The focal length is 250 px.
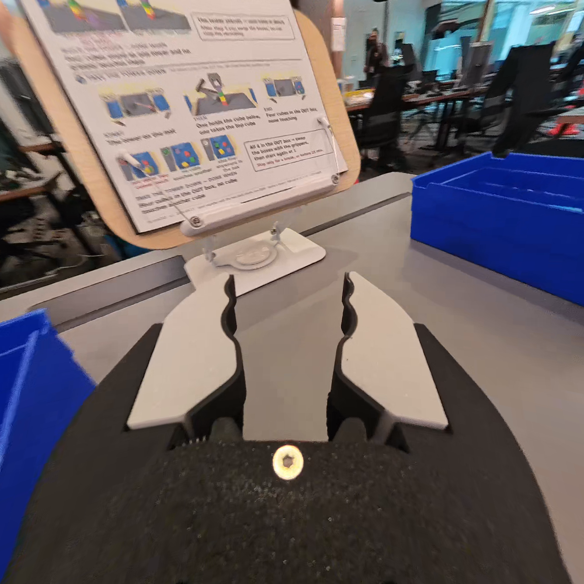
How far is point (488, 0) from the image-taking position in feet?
15.966

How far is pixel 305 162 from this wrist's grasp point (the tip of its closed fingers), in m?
0.243

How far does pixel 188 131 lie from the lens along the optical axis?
26.5cm

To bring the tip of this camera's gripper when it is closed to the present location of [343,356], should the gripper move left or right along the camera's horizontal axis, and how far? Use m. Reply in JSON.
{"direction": "right", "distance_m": 0.017}

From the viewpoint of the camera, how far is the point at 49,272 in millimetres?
2016

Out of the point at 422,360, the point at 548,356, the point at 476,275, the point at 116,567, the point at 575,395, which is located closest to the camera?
the point at 116,567

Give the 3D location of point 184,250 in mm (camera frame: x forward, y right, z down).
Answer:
(509, -223, -86)

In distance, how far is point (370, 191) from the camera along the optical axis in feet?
2.168

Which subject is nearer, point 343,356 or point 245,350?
point 343,356

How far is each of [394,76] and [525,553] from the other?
10.457 feet

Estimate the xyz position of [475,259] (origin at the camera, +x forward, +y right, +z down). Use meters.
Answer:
(0.356, 0.267, -0.047)

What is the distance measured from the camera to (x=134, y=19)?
24.5 cm

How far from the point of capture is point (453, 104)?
125.70 inches

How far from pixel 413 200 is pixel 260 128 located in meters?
0.261

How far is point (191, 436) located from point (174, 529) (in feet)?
0.078

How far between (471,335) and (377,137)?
307.1 centimetres

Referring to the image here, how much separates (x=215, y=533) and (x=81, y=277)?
590 millimetres

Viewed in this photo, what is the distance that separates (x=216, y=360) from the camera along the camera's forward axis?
76mm

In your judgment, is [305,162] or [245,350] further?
[305,162]

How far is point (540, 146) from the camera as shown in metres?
1.617

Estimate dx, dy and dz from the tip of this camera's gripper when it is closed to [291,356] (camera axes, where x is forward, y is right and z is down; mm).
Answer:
(130, 0, 81)

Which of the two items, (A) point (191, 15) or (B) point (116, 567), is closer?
(B) point (116, 567)

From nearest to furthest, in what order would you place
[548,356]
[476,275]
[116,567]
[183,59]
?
[116,567] < [548,356] < [183,59] < [476,275]

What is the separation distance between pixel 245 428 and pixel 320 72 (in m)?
0.446

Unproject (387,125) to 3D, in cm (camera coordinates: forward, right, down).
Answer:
(267.8, 104.9, -182.0)

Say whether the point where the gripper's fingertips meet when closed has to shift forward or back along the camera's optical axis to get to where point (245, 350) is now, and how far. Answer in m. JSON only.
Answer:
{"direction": "forward", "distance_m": 0.143}

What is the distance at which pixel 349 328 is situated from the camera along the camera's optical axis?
9.7 cm
